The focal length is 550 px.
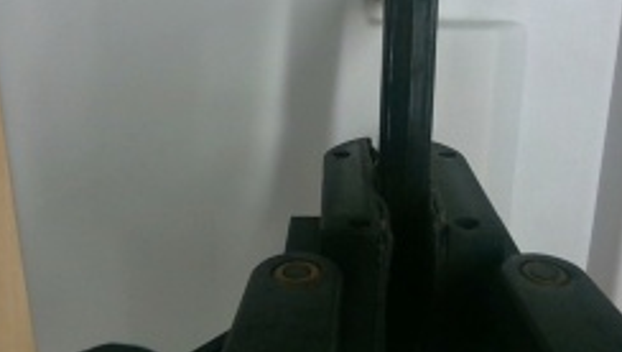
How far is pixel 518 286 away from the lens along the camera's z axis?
6.9cm

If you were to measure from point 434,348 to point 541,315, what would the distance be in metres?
0.021

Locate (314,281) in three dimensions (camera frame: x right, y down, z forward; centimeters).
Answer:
(0.1, 1.4, 7.3)

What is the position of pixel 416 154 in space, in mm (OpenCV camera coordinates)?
(17, -3, 86)

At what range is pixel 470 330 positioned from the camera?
0.080 metres

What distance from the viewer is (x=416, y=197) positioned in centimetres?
8.7

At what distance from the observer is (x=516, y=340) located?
0.215 feet

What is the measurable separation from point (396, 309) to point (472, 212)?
0.019 meters

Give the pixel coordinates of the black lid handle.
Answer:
(409, 42)

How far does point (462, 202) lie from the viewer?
86 millimetres

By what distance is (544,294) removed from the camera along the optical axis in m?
0.068

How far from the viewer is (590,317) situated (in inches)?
2.48

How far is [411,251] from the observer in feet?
0.283
